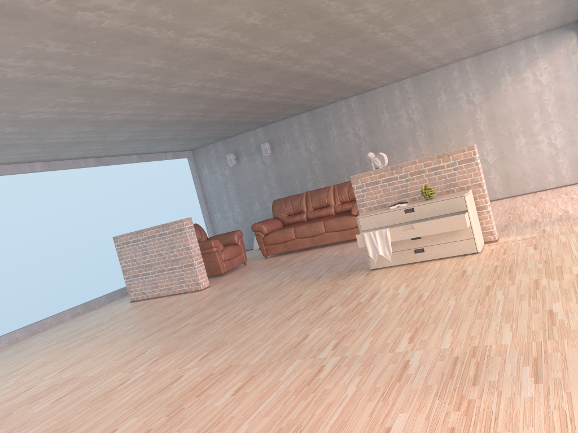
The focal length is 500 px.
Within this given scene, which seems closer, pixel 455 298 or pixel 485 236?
pixel 455 298

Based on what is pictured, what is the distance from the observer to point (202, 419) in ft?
8.94

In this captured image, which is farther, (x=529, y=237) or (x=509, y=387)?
(x=529, y=237)

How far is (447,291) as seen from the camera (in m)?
3.94

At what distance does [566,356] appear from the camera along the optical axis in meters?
2.37

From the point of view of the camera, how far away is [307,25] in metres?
4.47

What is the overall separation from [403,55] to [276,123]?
151 inches

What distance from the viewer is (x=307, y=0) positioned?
388 centimetres

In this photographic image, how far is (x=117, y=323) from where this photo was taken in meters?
6.30

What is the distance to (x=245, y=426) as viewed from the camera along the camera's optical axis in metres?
2.51

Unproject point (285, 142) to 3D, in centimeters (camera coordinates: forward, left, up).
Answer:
(1020, 6, 150)

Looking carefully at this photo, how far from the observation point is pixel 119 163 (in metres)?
9.29

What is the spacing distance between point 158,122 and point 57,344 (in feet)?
10.6

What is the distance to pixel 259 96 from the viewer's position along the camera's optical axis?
7.12 meters

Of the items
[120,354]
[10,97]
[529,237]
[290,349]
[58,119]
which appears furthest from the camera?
[58,119]

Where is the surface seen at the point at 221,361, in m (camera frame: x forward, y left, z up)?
(3.67, 0.49, -1.06)

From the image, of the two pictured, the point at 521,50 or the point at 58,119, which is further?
the point at 521,50

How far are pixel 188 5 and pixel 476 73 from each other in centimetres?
643

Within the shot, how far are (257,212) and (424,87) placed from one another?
425 centimetres

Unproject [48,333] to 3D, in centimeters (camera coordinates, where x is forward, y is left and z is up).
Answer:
(687, 330, -161)

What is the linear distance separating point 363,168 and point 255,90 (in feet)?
11.7

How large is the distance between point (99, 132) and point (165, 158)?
371cm

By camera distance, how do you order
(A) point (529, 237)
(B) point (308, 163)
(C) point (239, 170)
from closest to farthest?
(A) point (529, 237)
(B) point (308, 163)
(C) point (239, 170)
